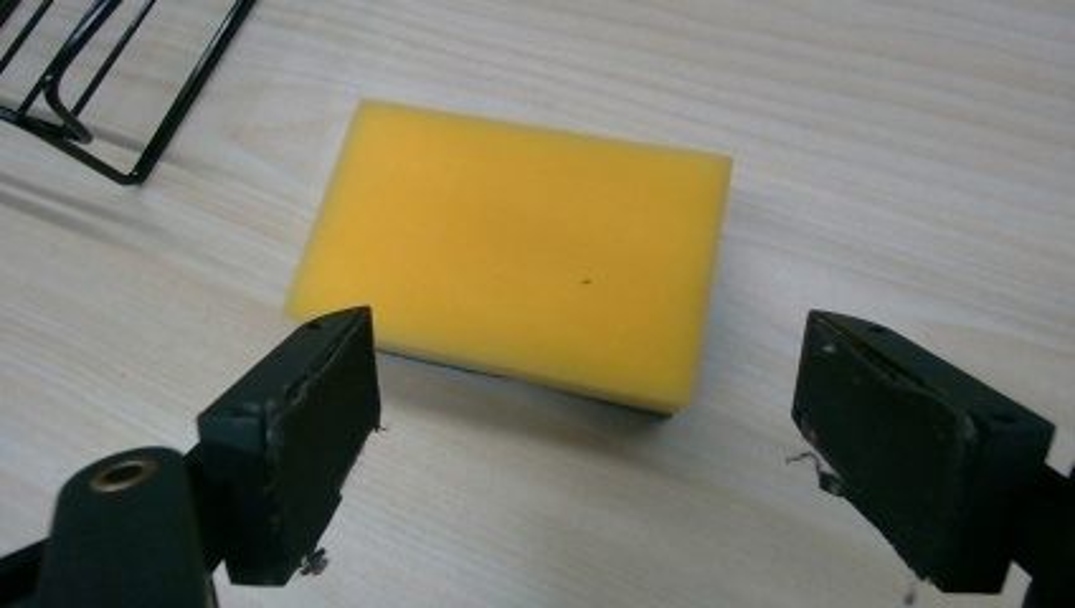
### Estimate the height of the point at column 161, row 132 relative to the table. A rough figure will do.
Its height is 0 cm.

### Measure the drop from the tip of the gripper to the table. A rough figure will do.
I'd estimate 6 cm.

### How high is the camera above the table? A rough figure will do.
The camera is at 17 cm.

